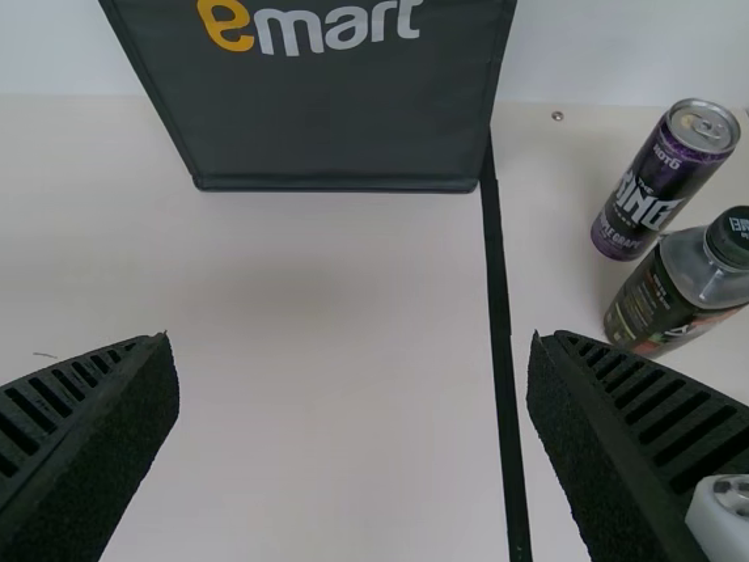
Pick the farther one: the purple can or the black cap.
=> That would be the purple can.
How far into the scene is the bottle located at <701, 274>, counting from the camera? A rough figure will do.
=> Somewhere near 347 mm.
Planning a pinch grasp on the purple can: how wide is it? A rough figure will do.
=> My estimate is 54 mm.
What is the maximum extent of the purple can? A rough figure will do.
=> 154 mm, roughly.
